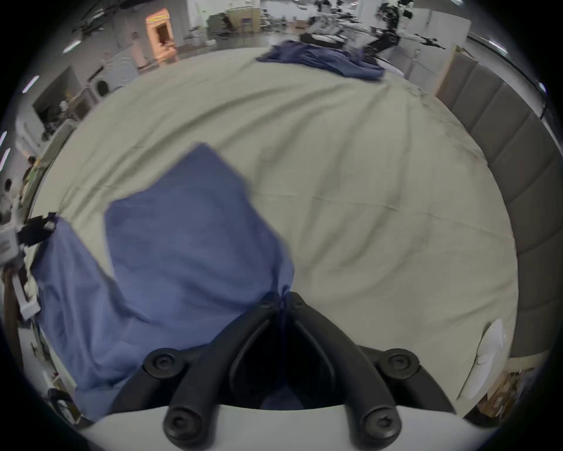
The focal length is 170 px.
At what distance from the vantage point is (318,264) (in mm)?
121

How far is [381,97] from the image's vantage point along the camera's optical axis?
9.72 inches

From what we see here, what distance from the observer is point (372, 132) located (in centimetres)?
18.4

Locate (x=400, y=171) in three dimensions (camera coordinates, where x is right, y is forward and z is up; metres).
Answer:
(0.145, 0.161, 0.065)

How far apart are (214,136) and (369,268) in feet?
0.68

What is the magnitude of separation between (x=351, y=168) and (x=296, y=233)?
0.09 m

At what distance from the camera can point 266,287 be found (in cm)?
10.9

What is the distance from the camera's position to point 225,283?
0.359ft

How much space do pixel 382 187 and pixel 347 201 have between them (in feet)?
0.16

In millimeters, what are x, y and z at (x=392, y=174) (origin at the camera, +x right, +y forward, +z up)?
(127, 158, 59)

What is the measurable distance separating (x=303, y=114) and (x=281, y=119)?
35 mm

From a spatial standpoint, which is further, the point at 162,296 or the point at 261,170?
the point at 261,170

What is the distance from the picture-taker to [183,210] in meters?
0.13

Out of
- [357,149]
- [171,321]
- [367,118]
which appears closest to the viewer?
[171,321]

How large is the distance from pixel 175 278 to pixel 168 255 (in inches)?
0.80

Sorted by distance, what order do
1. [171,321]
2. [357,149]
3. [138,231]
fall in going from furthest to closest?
[357,149], [138,231], [171,321]

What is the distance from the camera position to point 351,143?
0.560ft

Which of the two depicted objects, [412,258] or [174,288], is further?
[412,258]

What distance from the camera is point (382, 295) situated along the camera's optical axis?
0.11m

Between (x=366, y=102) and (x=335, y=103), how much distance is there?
0.264ft

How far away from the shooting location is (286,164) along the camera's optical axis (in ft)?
0.50

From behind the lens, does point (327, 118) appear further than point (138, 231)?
Yes

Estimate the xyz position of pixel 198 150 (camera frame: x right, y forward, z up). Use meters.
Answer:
(-0.091, 0.157, 0.083)
